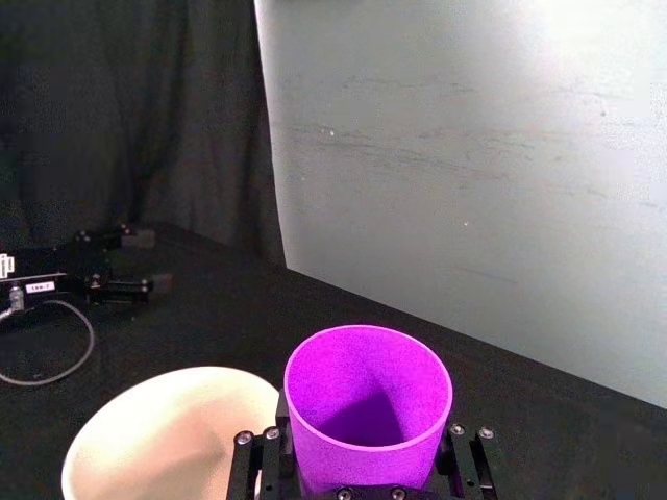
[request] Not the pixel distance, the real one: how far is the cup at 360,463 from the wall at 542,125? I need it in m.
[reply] Roughly 0.662 metres in a straight line.
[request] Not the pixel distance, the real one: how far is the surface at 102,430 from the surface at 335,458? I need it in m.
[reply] Roughly 0.225 metres in a straight line.
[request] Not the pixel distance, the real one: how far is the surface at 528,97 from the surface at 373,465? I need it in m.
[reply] Roughly 0.669 metres in a straight line.
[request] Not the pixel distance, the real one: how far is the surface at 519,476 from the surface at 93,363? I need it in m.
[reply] Roughly 0.429 metres in a straight line.
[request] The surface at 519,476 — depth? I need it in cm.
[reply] I'd say 31.7 centimetres.
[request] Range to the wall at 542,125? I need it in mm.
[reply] The wall at 542,125 sits about 633 millimetres away.
